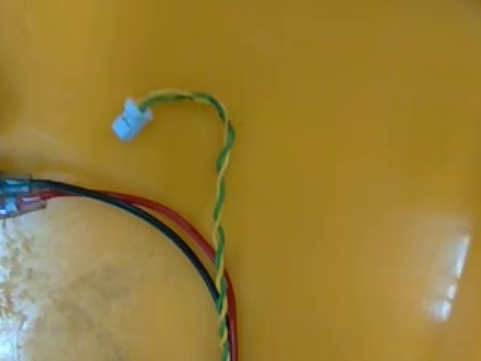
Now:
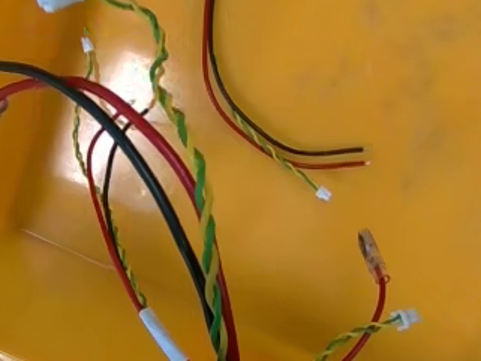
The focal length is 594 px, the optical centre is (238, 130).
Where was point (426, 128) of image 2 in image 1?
out of view
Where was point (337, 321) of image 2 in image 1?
out of view
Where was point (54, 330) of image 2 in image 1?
out of view
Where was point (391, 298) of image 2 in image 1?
out of view
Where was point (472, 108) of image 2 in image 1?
out of view
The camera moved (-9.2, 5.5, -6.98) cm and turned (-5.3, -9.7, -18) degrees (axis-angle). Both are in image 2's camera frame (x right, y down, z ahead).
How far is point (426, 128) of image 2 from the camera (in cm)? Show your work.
Match in image 1: out of view, so can't triangulate
Depth by eye ≈ 23.6 cm
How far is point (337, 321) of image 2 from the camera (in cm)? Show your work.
Match in image 1: out of view, so can't triangulate
Depth by eye ≈ 27.6 cm
